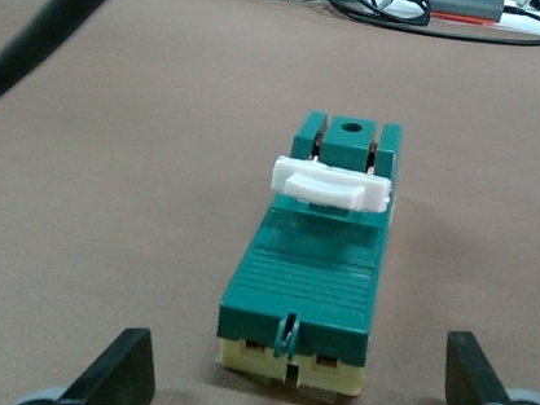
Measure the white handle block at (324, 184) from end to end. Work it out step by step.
Real size ≈ 3.9 cm
Opposite edges: (274, 173), (389, 199)
Apparent size = sqrt((389 - 274)^2 + (199 - 173)^2) = 118 px
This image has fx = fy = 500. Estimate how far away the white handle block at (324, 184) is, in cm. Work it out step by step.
Depth = focal length * real size / apparent size = 500 * 3.9 / 118 = 16.5 cm
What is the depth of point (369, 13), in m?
0.560
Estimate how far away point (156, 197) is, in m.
0.235
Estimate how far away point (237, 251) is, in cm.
20.7
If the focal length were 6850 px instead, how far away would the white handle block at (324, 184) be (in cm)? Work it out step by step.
Depth = focal length * real size / apparent size = 6850 * 3.9 / 118 = 226.4 cm
